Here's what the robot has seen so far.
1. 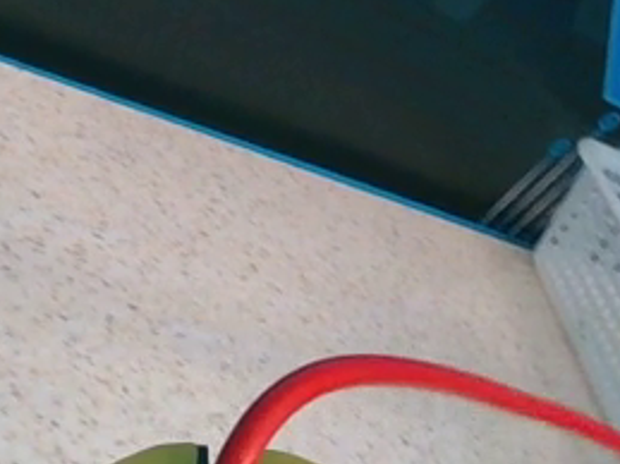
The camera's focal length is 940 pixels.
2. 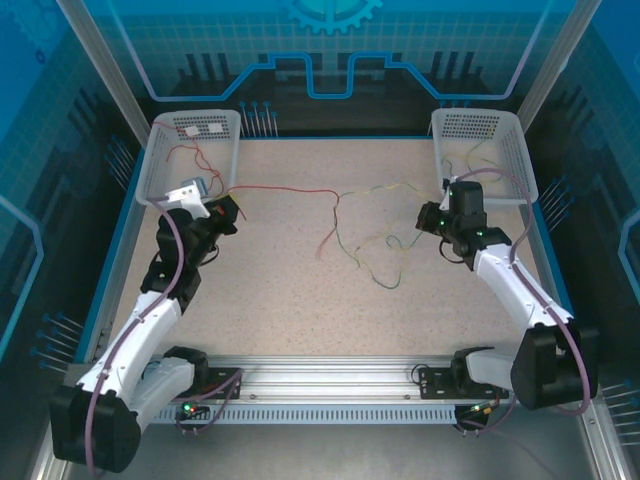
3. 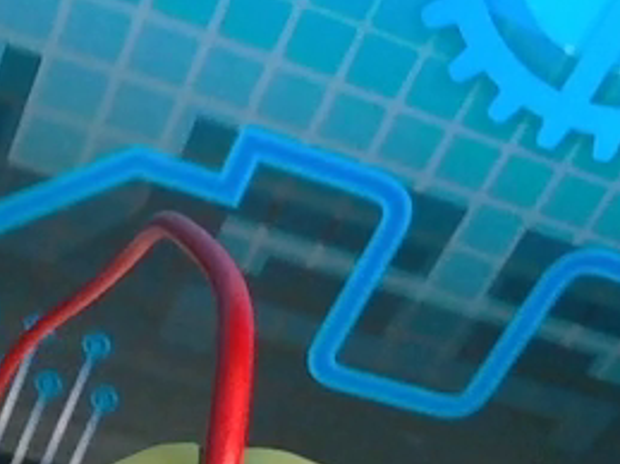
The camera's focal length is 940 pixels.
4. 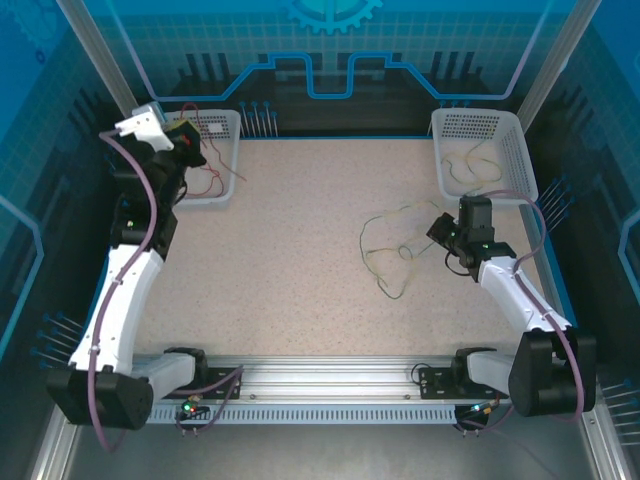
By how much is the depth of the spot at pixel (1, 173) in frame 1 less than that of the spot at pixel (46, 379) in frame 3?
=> 9.7 centimetres.
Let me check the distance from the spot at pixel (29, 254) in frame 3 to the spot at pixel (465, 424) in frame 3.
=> 31.8 centimetres.
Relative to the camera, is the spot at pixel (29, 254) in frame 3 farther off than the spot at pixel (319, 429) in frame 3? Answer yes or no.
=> No.
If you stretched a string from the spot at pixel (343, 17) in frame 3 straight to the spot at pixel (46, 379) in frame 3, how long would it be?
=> 29.0 centimetres.
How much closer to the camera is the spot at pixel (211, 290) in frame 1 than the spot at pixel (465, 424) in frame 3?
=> 13.0 centimetres.
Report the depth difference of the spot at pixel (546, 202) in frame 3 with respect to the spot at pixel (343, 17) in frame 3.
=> 8.4 centimetres.
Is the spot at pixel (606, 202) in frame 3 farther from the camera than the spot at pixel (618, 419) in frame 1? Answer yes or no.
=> No.
